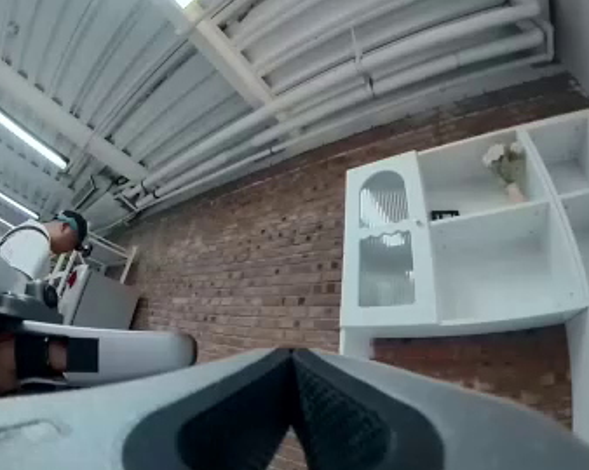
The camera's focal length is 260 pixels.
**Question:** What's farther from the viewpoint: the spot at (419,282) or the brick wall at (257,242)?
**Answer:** the brick wall at (257,242)

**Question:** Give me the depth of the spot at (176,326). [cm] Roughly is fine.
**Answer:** approximately 192 cm

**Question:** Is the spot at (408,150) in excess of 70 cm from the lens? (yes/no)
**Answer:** yes

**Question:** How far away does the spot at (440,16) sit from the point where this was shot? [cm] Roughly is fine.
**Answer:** approximately 121 cm

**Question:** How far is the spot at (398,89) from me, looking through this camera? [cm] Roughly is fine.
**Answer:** approximately 140 cm

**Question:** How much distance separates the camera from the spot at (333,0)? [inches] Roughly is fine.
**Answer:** approximately 50 in

